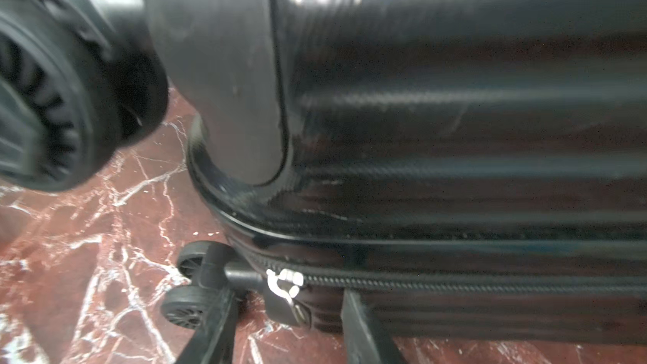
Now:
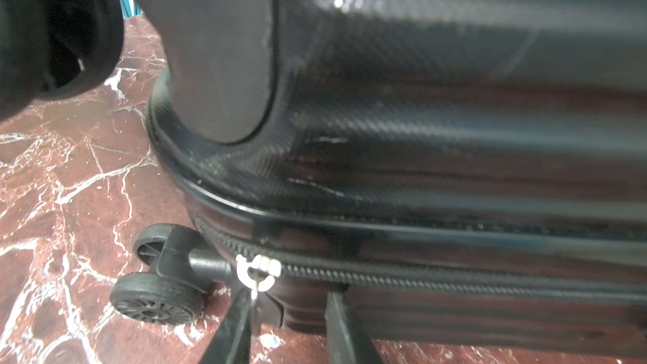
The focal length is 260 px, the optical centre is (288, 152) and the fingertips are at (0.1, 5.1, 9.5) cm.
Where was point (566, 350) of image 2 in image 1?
[586, 341]
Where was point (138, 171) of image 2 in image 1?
[176, 177]
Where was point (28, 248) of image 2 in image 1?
[95, 242]
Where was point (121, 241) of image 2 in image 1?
[166, 234]
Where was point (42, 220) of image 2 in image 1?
[104, 220]
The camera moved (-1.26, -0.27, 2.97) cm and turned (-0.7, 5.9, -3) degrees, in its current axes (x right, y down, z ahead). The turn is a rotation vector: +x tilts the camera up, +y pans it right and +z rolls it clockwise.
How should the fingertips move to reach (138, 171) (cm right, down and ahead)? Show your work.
In image 1: (176, 177)
Lens distortion: small
With the camera's turn undone = (176, 177) rotated by (0.7, -5.9, 3) degrees = (142, 168)
Shift in x = 142 - 138 = 4 px, too small to triangulate
Depth by eye ~ 26.5 cm
Right of the camera = (x - centre x) * depth / focal length = (138 - 288) * 26.5 / 260 = -15.3 cm
Down from the camera = (y - centre y) * depth / focal length = (171 - 152) * 26.5 / 260 = 1.9 cm
Offset = (right, down, depth) - fingertips = (-15.3, 1.9, 26.5) - (0.1, 5.1, 9.5) = (-15.4, -3.2, 17.0) cm
If I closed now, would that point be between the fingertips? no
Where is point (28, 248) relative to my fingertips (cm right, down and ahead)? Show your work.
In image 1: (95, 242)
Lens distortion: small
With the camera's turn undone = (95, 242) rotated by (0.7, -5.9, 3) degrees = (46, 235)
Shift in x = 46 - 28 = 18 px
Pixels from centre = 46 - 288 = -242 px
Depth = (focal length * move right - pixels from centre * move ahead) / shift = (260 * (-1.26) - (-242) * 2.97) / 18 = (-327.6 - (-718.74)) / 18 = 391.14 / 18 = 21.7 cm
Right of the camera ~ -21.8 cm
Down from the camera ~ 7.5 cm
Offset = (right, down, depth) - fingertips = (-21.8, 7.5, 21.7) - (0.1, 5.1, 9.5) = (-21.9, 2.4, 12.2) cm
If I closed now, would that point be between the fingertips? no
